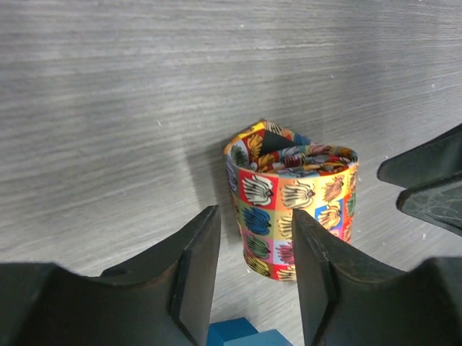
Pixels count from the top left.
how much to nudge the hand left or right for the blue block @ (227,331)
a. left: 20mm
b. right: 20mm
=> a. left: 20mm
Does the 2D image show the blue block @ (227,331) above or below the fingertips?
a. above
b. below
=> b. below
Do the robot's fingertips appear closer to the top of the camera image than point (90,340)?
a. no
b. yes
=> b. yes
